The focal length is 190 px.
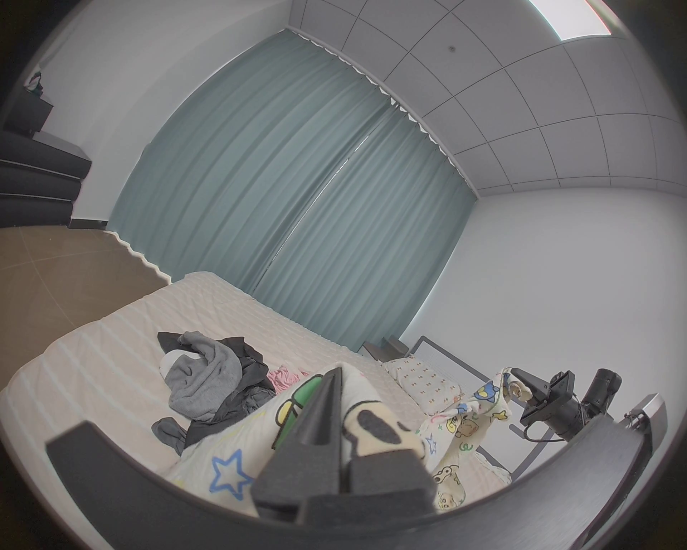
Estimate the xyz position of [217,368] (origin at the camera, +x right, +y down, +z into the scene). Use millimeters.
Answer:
(-313, 236, 381)

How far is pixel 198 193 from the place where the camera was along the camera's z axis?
4.047 ft

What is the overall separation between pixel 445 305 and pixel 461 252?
27.77 inches

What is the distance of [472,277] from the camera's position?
5.597 ft

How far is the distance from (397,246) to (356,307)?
75.5 centimetres

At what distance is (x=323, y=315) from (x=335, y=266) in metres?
0.49

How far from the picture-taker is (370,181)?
165.8 centimetres

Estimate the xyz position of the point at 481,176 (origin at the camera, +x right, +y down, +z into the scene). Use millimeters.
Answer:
(1762, -1244, 1827)

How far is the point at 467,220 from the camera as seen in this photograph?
2149 millimetres

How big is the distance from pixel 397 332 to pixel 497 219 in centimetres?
180.8

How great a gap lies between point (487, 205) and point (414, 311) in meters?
1.71

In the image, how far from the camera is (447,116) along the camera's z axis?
4.674 feet

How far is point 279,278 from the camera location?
5.115 feet

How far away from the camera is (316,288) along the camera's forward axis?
1671mm

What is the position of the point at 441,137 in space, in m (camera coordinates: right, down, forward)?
(1.186, -1.637, 1.734)

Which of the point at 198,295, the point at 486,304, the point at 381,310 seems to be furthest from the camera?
the point at 381,310

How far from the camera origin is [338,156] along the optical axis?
5.008 ft

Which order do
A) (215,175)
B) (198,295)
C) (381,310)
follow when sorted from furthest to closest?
1. (381,310)
2. (215,175)
3. (198,295)

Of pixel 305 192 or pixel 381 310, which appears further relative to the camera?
pixel 381 310

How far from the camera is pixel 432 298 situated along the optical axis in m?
2.03

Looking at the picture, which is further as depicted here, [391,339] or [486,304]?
[391,339]

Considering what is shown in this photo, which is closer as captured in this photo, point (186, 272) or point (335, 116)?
point (186, 272)

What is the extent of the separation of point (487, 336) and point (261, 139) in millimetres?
2560
